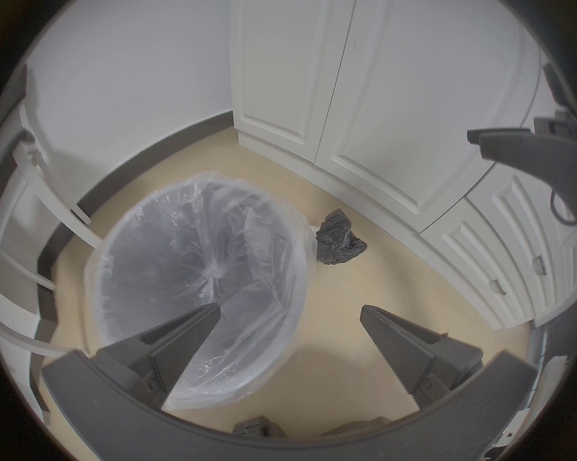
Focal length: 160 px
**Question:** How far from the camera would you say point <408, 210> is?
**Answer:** 37.1 centimetres

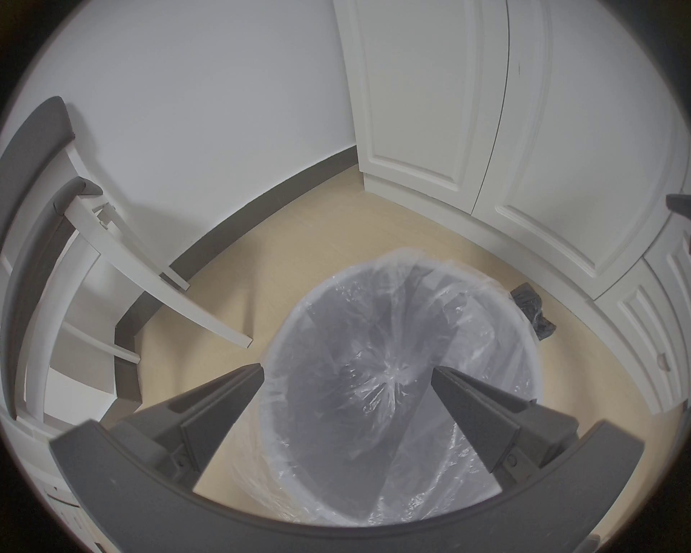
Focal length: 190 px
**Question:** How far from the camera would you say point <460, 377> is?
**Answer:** 6.9 centimetres

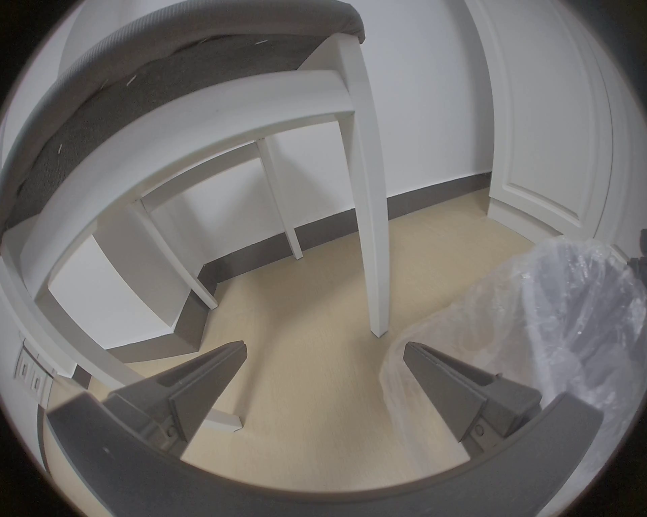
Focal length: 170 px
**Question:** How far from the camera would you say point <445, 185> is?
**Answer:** 63.6 centimetres

